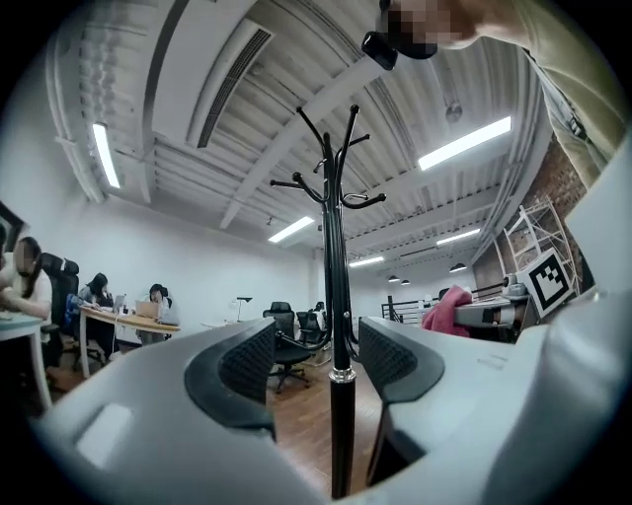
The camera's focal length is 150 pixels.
Q: Say which is nearer to the lens: pixel (404,246) or pixel (242,131).
A: pixel (242,131)
Q: Which has the larger distance to the camera, pixel (257,208) or pixel (293,307)?
A: pixel (293,307)
Q: Determine whether pixel (378,274) or pixel (256,195) is closer to the camera.
A: pixel (256,195)
Q: What distance separates pixel (320,140) from the camera in m?
A: around 0.43m
